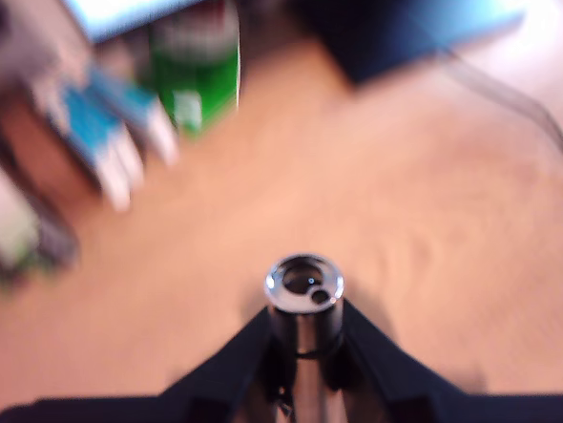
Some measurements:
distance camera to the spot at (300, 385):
10.3cm
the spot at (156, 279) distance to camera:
33.7cm
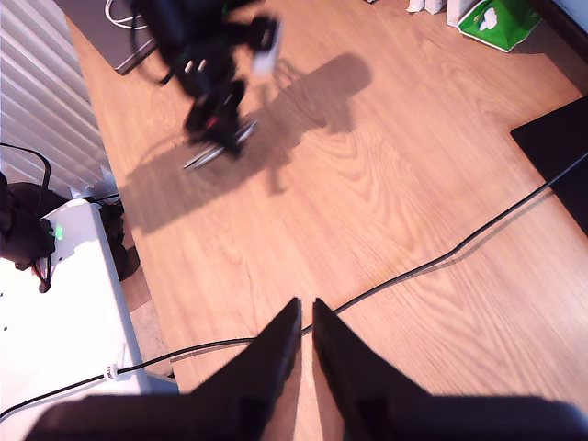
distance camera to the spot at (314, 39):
58.4cm
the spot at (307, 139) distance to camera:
52.2cm
